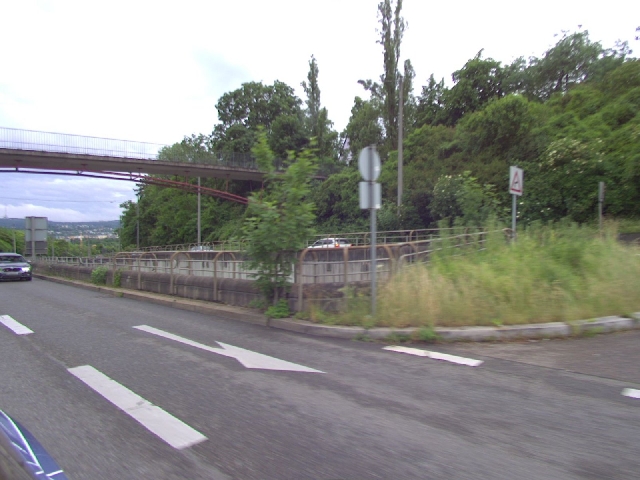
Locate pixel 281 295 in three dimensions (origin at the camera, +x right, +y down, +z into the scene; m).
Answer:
(-0.78, 1.09, 8.14)

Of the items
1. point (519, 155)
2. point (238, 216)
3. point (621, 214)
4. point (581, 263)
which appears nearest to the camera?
point (581, 263)

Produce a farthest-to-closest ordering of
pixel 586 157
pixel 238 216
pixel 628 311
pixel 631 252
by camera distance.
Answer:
pixel 238 216 → pixel 586 157 → pixel 631 252 → pixel 628 311

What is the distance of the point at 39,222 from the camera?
35.3 metres

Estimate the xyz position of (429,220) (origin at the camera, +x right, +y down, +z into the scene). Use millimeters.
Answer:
(7350, -1250, 26315)

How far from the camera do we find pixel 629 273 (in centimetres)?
710

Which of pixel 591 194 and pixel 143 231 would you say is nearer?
pixel 591 194

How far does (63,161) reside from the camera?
26.8 metres

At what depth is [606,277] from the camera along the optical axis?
708 centimetres

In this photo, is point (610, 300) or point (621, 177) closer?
point (610, 300)

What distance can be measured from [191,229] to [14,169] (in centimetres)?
2846

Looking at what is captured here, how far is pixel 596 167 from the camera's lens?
20.0m

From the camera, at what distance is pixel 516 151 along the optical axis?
24455 mm

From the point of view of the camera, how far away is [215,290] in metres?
9.88

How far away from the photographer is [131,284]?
14.1 meters

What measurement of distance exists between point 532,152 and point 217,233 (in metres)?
38.1

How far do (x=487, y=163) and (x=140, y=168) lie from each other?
79.3ft

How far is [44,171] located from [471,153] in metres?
29.7

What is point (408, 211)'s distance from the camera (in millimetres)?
25716

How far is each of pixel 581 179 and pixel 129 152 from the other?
31.6 m

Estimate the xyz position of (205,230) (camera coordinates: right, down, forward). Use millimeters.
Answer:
(-15859, -1311, 56300)

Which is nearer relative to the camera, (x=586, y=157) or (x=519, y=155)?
(x=586, y=157)

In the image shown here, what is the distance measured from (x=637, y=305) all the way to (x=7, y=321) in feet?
38.9
